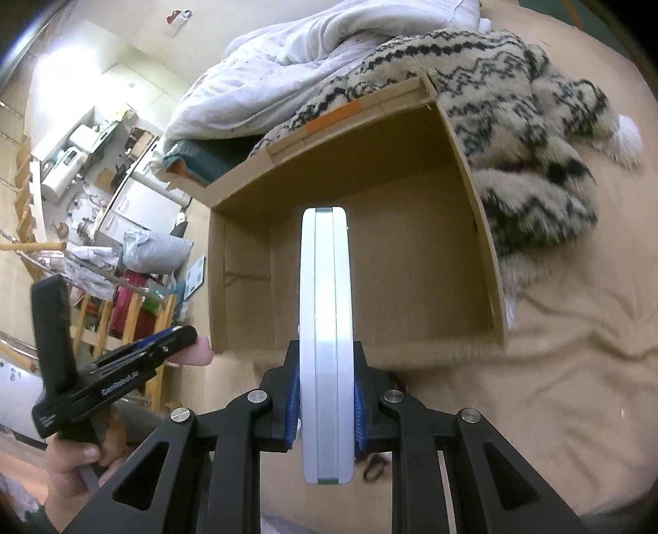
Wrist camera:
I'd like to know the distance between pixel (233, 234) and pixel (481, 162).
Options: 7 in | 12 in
12 in
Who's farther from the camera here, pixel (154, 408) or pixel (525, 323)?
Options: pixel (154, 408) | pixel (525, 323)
pixel (154, 408)
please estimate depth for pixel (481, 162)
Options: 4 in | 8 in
8 in
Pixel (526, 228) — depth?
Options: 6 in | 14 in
6 in
